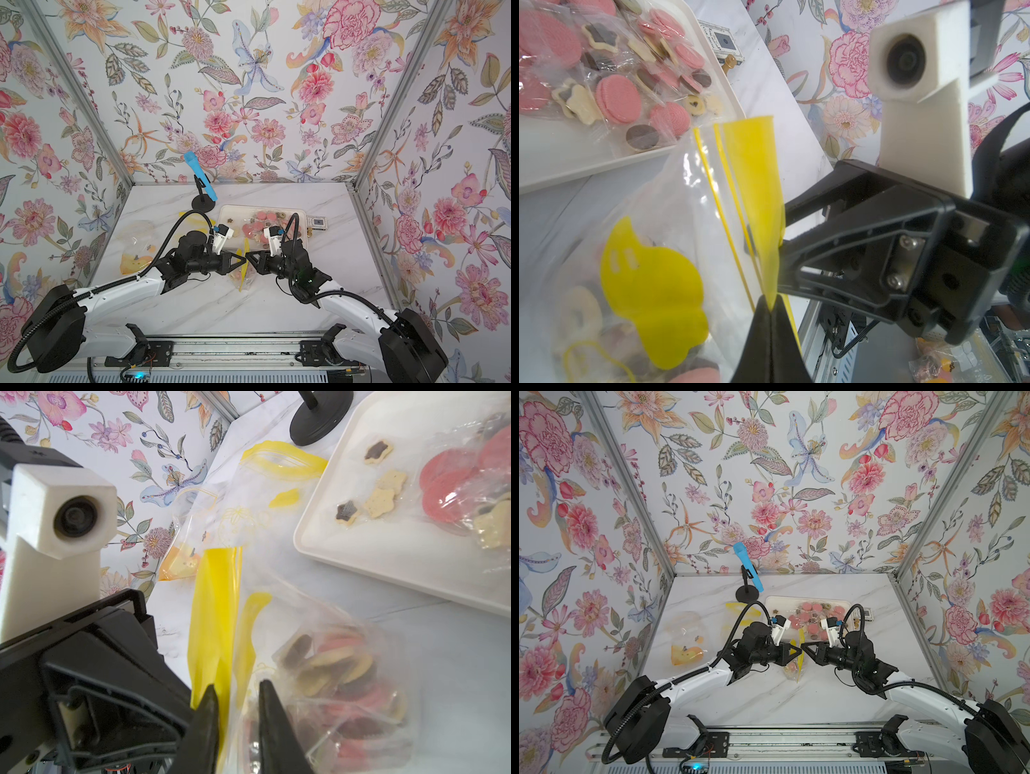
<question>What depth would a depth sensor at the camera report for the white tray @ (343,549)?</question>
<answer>27.8 cm</answer>
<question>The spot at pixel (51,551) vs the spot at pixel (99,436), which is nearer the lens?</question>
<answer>the spot at pixel (51,551)</answer>
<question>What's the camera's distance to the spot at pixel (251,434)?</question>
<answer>56.9 cm</answer>
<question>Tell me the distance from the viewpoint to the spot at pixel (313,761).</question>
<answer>18.8 cm</answer>
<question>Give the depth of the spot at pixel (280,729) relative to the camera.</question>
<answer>7.4 cm</answer>
